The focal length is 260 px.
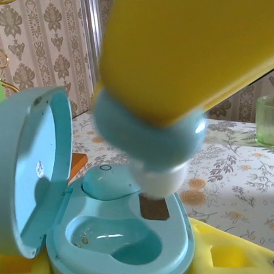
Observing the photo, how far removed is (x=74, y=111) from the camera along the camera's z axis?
2.712 ft

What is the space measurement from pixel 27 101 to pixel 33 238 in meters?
0.034

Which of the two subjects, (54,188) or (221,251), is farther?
(54,188)

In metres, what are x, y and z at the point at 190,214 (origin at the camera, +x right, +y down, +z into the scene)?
(0.077, 0.114, 0.381)

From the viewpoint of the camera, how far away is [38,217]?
73mm

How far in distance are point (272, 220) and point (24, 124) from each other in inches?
15.43

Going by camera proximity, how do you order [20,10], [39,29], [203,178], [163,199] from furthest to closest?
1. [39,29]
2. [20,10]
3. [203,178]
4. [163,199]

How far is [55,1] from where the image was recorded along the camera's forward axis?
69.6cm

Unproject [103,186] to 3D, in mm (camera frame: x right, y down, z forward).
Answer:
(-11, 16, 82)

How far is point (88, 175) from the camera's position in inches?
3.36

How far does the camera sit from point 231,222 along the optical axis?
0.361 meters

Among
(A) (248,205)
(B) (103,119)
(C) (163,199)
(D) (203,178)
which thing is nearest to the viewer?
(B) (103,119)

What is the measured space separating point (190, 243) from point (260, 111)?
0.533 m

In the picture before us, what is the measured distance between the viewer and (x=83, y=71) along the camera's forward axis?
842 mm

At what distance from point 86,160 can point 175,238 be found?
1.587 ft

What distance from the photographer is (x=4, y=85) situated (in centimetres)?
44.7

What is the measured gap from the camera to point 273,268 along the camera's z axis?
6.0 centimetres

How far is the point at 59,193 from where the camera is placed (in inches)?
3.45

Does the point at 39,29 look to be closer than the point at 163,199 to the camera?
No

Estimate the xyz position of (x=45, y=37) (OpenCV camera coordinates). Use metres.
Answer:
(-0.249, -0.273, 0.685)

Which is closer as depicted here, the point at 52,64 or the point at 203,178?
the point at 203,178

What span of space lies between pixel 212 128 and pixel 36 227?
2.052ft

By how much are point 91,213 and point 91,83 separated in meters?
0.849
